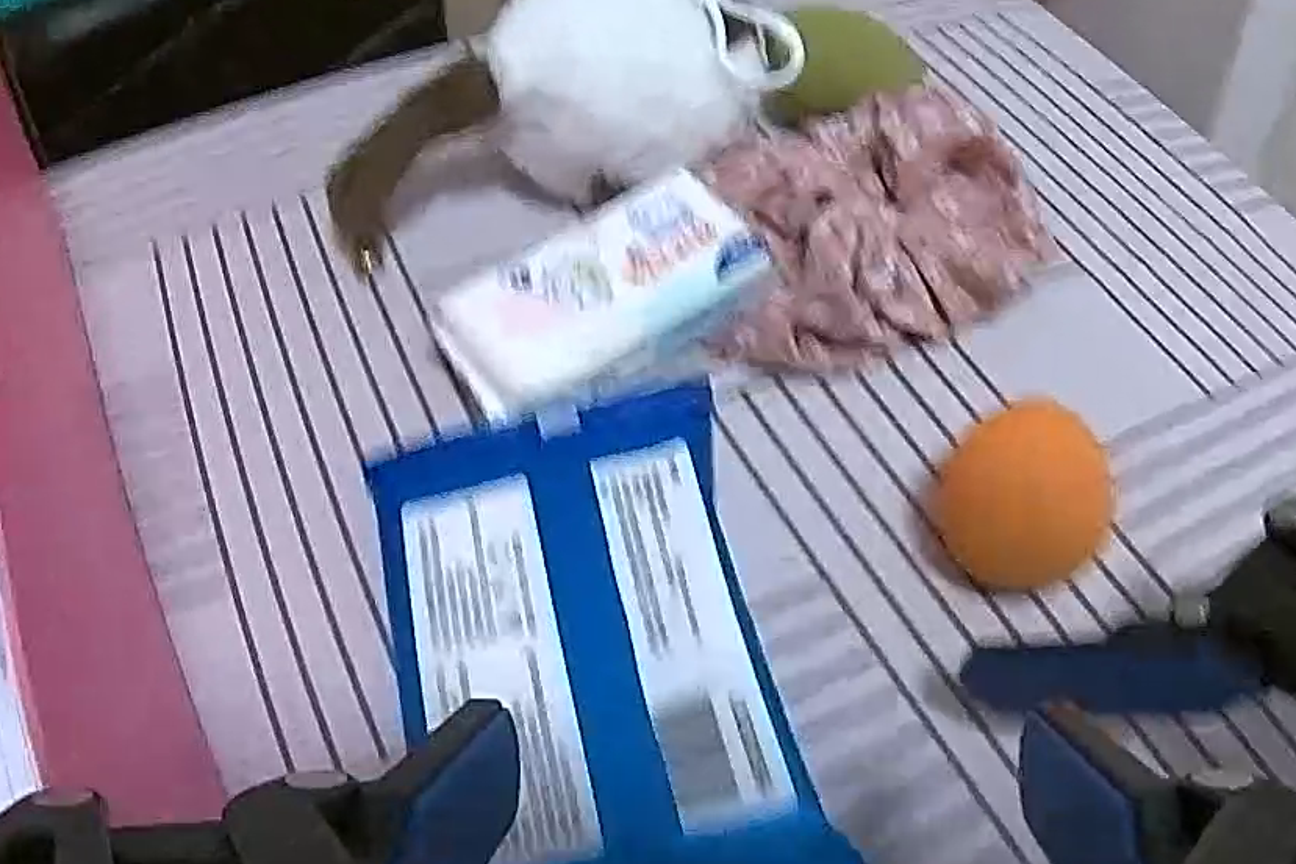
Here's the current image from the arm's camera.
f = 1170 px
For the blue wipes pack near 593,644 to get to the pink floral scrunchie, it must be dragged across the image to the right.
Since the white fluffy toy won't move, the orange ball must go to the left in the image to meet it.
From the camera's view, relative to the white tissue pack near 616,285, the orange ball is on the right.
